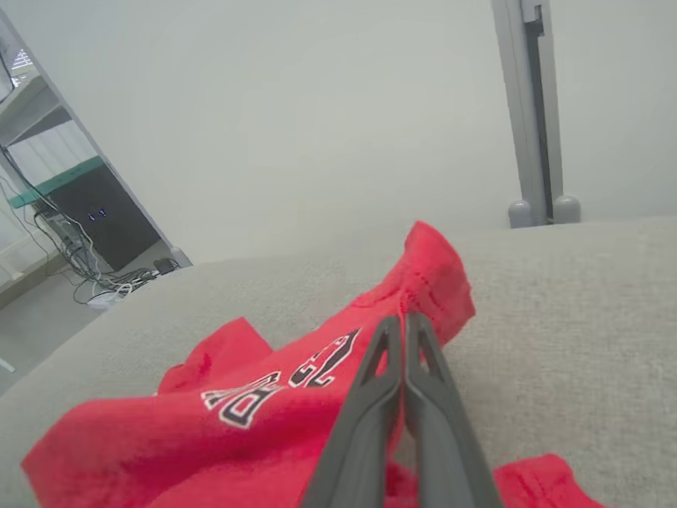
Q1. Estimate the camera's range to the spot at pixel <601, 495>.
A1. 4.7 inches

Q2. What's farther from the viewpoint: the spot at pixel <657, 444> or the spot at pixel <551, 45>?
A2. the spot at pixel <551, 45>

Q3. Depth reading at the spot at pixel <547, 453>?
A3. 5.5 inches

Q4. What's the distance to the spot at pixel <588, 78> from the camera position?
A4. 18.6 inches

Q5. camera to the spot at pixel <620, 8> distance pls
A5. 16.5 inches

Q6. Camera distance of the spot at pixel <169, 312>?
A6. 17.8 inches

